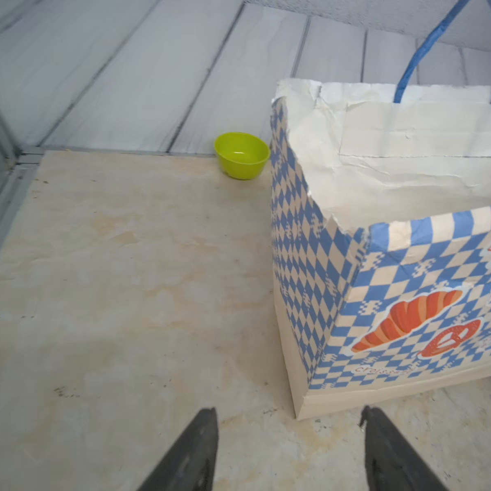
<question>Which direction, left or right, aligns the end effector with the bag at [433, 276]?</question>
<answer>Right.</answer>
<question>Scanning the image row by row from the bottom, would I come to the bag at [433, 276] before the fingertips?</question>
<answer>No.</answer>
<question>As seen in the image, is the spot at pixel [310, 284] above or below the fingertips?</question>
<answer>Above.</answer>
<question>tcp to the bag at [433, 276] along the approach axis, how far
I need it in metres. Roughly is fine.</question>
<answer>About 0.06 m.</answer>
